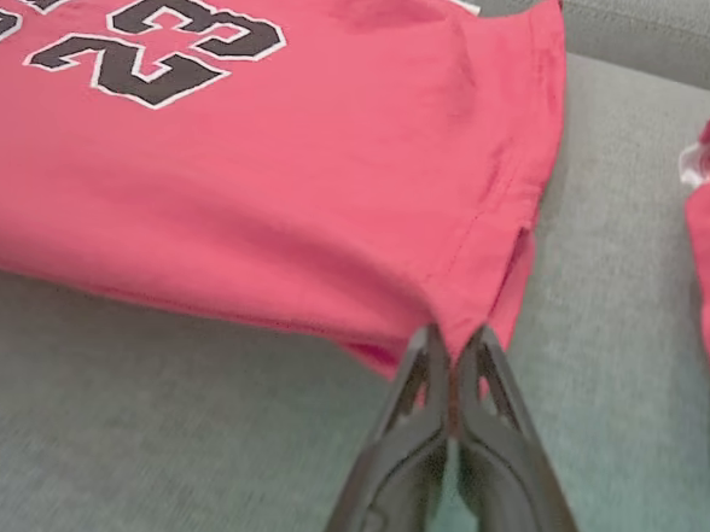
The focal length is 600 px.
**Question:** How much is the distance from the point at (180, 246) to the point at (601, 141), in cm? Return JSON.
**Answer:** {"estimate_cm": 17.8}

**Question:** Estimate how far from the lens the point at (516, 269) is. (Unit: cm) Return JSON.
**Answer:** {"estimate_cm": 16.5}

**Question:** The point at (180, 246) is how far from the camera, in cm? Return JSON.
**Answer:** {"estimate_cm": 15.9}

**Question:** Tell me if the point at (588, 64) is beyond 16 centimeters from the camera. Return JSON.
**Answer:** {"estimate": true}

